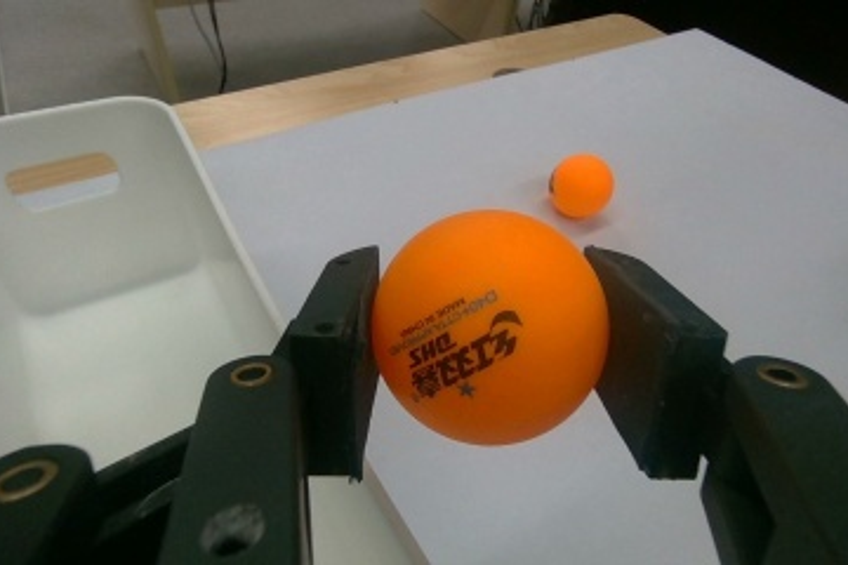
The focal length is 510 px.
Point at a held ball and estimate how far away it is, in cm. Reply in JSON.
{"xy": [491, 326], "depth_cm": 8.2}
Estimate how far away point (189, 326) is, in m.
0.256
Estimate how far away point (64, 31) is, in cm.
187.4
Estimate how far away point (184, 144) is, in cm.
19.8
